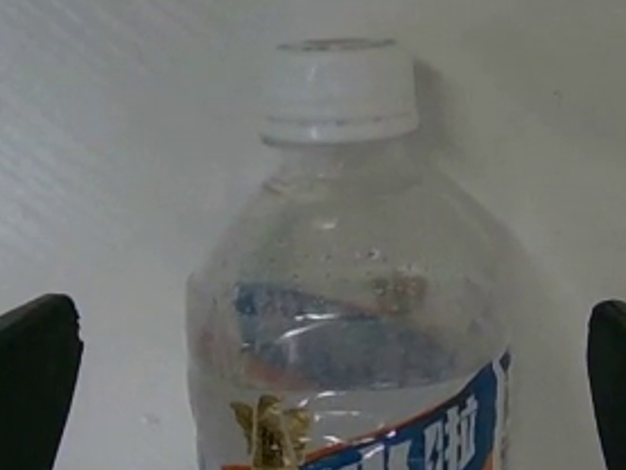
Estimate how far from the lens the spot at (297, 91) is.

6.5 inches

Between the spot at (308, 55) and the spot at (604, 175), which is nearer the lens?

the spot at (308, 55)

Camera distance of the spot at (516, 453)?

9.2 inches

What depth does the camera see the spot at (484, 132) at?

8.2 inches

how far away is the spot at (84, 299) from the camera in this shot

9.0 inches

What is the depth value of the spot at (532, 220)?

8.4 inches

